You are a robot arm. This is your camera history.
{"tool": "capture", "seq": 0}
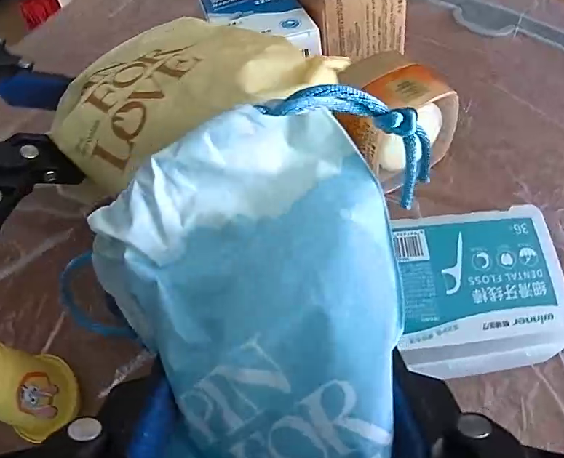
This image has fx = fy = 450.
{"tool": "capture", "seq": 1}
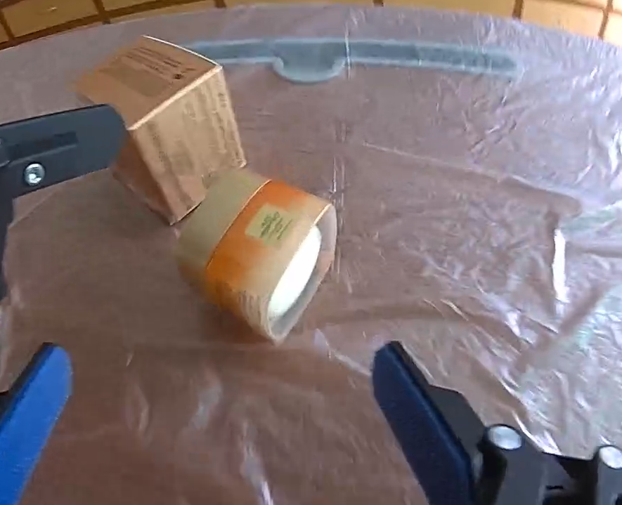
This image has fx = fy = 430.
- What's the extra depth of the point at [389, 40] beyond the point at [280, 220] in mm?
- about 121 mm
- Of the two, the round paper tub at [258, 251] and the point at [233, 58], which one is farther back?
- the point at [233, 58]
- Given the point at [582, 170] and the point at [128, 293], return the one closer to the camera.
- the point at [128, 293]
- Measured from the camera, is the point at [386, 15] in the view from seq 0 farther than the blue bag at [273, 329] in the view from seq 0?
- yep
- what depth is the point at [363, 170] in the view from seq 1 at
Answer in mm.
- about 191 mm
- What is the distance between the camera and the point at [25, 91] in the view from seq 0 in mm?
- about 178 mm
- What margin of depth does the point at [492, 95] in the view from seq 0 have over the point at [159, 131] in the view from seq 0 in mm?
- about 73 mm
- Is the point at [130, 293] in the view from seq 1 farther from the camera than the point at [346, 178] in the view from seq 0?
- yep
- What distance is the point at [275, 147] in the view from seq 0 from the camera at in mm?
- about 102 mm
